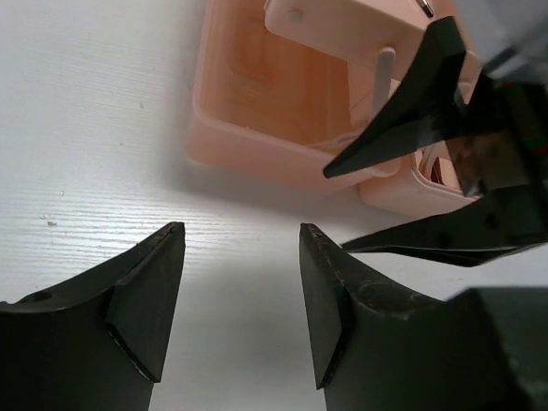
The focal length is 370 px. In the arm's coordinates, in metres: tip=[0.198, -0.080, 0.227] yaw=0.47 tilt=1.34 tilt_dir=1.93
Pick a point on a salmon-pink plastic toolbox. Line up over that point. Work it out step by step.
Salmon-pink plastic toolbox: at (310, 42)
Spot straight below the gripper: (144, 299)
Offset right in the image: about 0.055 m
Offset up in the image: about 0.146 m
Image right, in the arm's axes = (cos(yaw), sin(yaw)) = (cos(0.47), sin(0.47)) = (0.892, 0.453)
Image up, in the arm's axes = (-sin(yaw), cos(yaw)) = (-0.453, 0.892)
Move = offset right * image right + offset up * image up = 0.055 * (0.892, 0.453) + 0.146 * (-0.453, 0.892) = (-0.017, 0.155) m
New position = tip + move = (0.198, -0.080) + (-0.017, 0.155) = (0.181, 0.075) m
Length of the move = sqrt((-0.017)^2 + 0.155^2) = 0.156 m
Already lined up (within 0.02 m)? 0.156 >= 0.02, so no
